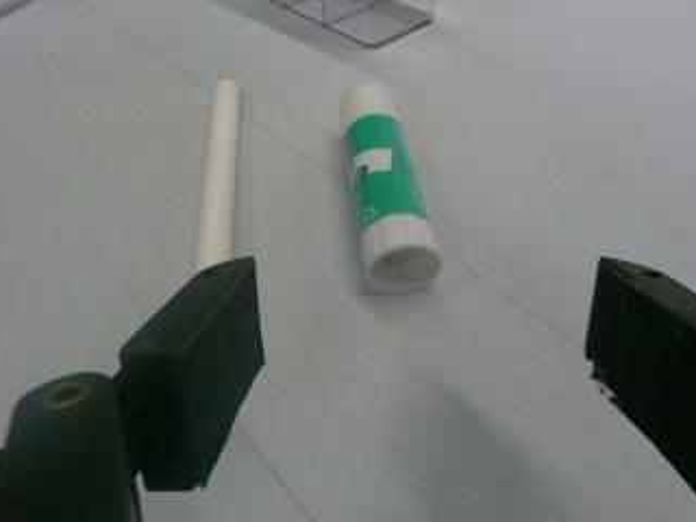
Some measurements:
Input: With pixel x increasing to the right, is the image centre's x minus the slim white tube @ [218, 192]'s x-coordinate positive or negative?
Output: positive
Input: Suppose a robot drags the slim white tube a little to the right. Relative to the image, is that toward the centre or away from the centre?
Output: toward the centre
